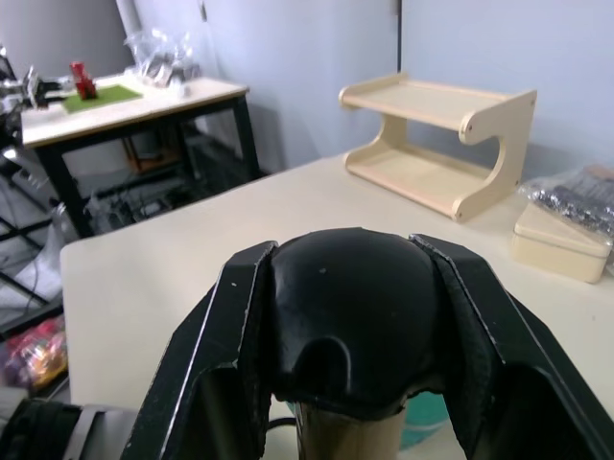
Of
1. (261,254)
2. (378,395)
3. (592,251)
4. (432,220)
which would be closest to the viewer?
(378,395)

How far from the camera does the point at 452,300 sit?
0.071m

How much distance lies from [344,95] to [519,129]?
13.41 inches

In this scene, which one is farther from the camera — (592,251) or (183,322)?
(592,251)

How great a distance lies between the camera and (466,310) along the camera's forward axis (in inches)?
2.60

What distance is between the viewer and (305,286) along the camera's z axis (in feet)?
0.230

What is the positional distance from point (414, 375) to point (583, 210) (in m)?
0.593

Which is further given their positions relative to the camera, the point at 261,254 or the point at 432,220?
the point at 432,220

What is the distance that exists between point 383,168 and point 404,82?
0.651 ft

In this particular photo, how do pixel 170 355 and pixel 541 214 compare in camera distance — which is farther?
pixel 541 214

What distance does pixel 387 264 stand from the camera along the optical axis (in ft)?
0.239

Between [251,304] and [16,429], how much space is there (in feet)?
0.960

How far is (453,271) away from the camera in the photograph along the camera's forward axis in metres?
0.073

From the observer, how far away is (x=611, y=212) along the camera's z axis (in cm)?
50.7

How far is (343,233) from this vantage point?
0.083 m

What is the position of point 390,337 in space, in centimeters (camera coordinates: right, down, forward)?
(1.5, 1.9, 6.4)

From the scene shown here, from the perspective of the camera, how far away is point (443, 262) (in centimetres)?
7.7

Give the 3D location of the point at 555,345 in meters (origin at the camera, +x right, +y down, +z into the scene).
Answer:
(0.041, 0.020, 0.060)

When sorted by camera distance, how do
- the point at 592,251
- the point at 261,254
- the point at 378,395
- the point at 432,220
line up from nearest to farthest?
the point at 378,395 < the point at 261,254 < the point at 592,251 < the point at 432,220

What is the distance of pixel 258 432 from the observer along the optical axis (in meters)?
0.065

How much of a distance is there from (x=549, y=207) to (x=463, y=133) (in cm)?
16.7

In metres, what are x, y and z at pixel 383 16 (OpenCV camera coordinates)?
(0.216, -0.584, 1.040)

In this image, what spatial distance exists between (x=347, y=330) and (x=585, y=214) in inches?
23.40
